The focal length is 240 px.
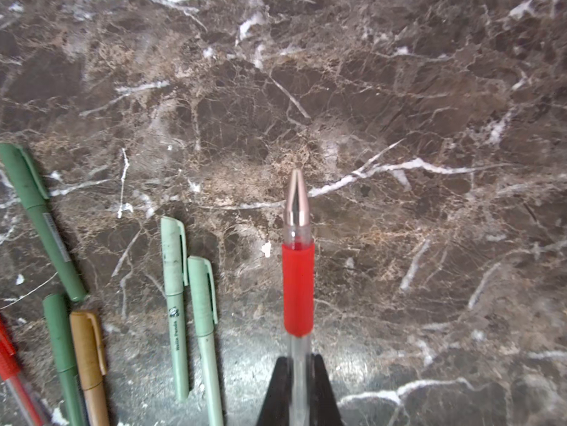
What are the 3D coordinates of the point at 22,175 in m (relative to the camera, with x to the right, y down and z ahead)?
(-0.214, -0.029, 0.209)

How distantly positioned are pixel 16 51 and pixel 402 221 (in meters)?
0.360

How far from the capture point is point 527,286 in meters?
0.175

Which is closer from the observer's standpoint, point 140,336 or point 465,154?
point 465,154

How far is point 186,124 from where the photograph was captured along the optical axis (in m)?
0.206

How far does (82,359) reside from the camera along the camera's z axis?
20.0cm

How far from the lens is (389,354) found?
0.185 meters

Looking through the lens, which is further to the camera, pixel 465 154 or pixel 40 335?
pixel 40 335

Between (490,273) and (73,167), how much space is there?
35.4 centimetres

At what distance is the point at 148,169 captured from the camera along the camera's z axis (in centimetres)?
20.8

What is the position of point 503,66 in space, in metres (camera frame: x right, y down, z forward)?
(0.174, -0.108, 0.179)

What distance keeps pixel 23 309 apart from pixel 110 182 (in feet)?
0.420

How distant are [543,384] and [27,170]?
446 mm

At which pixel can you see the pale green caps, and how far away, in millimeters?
[174, 254], 193 millimeters

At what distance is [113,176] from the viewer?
0.212m

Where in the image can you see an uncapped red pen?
(297, 288)

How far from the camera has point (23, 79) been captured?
0.729 feet

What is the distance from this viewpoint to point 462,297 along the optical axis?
180mm
